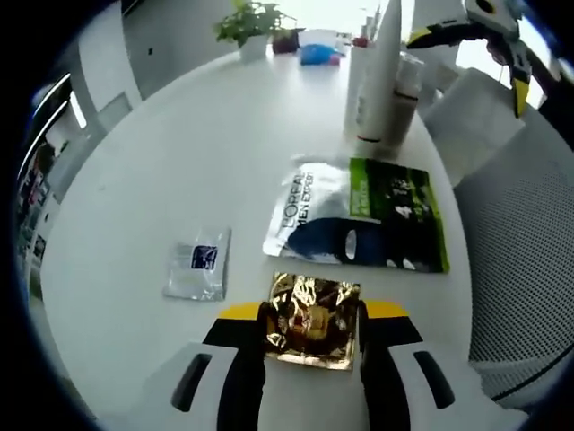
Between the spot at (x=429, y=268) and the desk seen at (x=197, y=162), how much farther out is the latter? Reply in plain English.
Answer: The desk seen at (x=197, y=162) is farther by 0.076 metres.
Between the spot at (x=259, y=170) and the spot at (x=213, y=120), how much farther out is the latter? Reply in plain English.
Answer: The spot at (x=213, y=120) is farther by 0.073 metres.
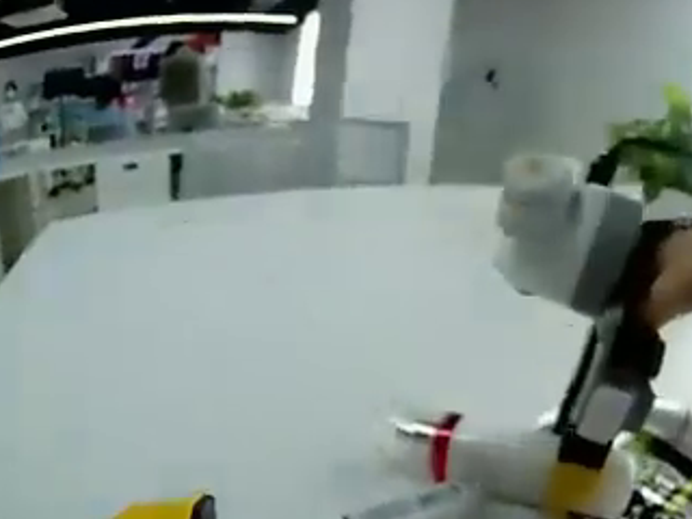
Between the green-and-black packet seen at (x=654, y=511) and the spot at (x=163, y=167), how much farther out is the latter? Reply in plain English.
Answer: The spot at (x=163, y=167) is farther by 1.900 metres.
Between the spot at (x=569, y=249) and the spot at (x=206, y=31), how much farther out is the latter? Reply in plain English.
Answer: The spot at (x=206, y=31) is farther by 4.646 metres.
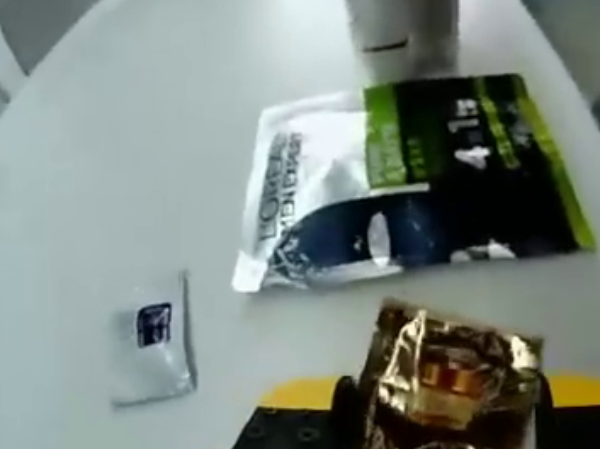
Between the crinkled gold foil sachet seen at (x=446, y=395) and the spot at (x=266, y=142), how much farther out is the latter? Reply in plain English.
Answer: The spot at (x=266, y=142) is farther by 0.095 metres.
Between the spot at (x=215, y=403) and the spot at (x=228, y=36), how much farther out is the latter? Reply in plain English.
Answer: The spot at (x=228, y=36) is farther by 0.169 metres.
